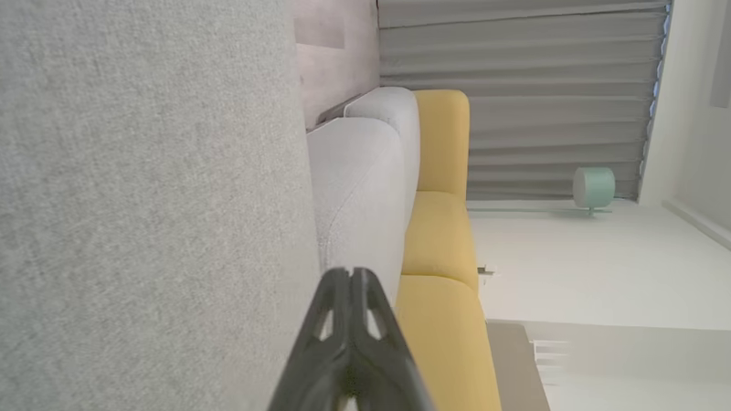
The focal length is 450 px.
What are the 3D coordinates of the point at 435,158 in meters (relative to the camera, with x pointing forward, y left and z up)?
(2.901, -0.441, 0.294)

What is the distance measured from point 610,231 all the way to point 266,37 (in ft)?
10.809

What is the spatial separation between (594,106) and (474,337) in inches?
110.79

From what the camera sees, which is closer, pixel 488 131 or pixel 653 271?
pixel 653 271

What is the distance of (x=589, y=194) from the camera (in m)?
3.235

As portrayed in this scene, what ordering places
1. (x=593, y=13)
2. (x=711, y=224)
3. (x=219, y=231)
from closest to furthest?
(x=219, y=231)
(x=711, y=224)
(x=593, y=13)

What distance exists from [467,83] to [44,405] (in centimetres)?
373.4

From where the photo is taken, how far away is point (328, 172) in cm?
86.0

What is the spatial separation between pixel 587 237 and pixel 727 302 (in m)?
0.931

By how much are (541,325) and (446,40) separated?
236.6cm

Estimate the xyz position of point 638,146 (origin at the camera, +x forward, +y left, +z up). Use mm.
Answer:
(3591, -2127, 456)

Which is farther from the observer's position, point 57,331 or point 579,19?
point 579,19

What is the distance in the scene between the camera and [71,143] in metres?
0.128

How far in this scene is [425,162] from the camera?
2909 millimetres

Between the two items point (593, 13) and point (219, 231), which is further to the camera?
point (593, 13)

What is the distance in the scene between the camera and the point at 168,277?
169mm

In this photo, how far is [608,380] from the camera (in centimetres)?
200.5

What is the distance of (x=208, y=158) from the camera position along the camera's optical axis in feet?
0.662

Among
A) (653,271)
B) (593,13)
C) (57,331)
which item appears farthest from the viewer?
(593,13)

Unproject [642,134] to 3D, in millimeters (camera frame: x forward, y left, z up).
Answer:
(3560, -2141, 543)

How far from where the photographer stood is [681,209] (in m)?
3.340

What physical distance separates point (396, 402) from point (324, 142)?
108.2 cm

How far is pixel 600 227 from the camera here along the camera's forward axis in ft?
10.335
